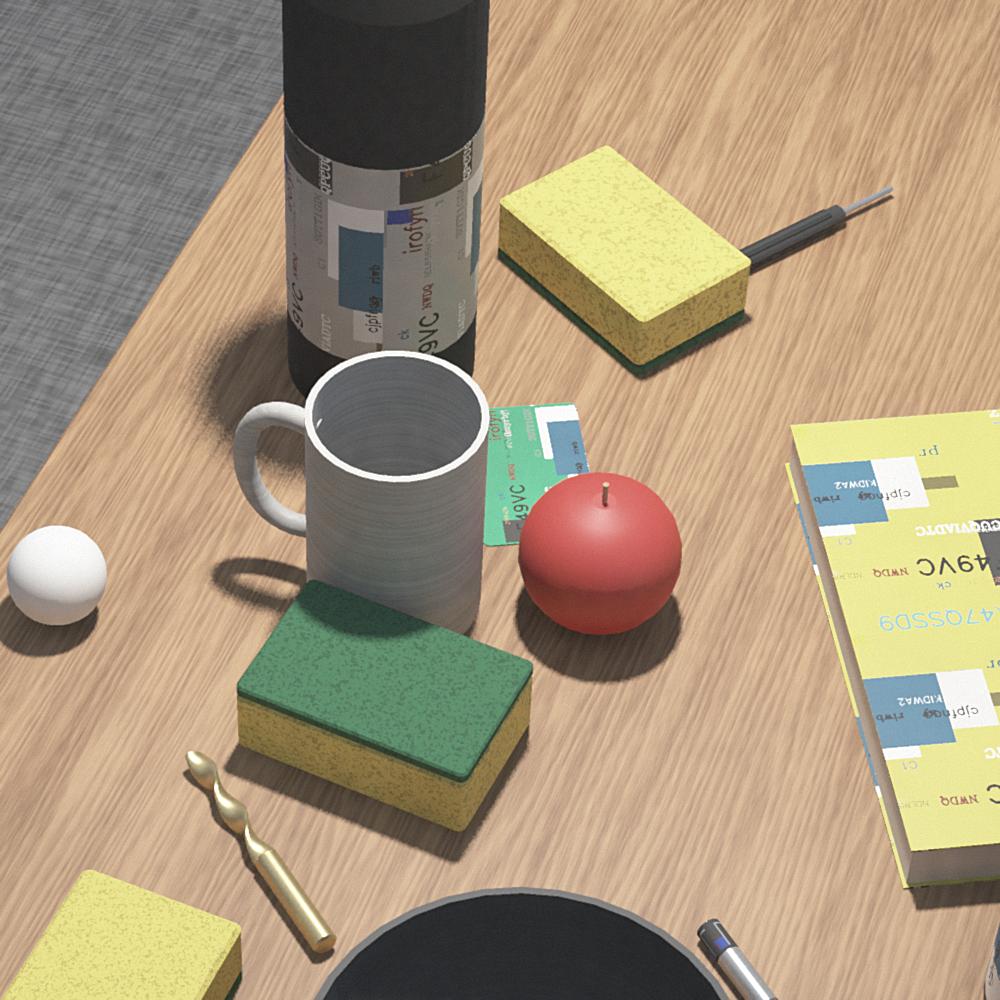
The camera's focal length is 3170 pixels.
* **the screwdriver at 803,231 z-depth:** 155 centimetres
* **depth reading for the mug at 382,518:** 130 centimetres
* **depth reading for the sponge at 623,259:** 149 centimetres
* **the sponge at 623,259 to the mug at 382,518 straight line:** 25 centimetres
* **the screwdriver at 803,231 to pixel 501,200 dist:** 15 centimetres
* **measured depth of the ball at 56,575:** 134 centimetres
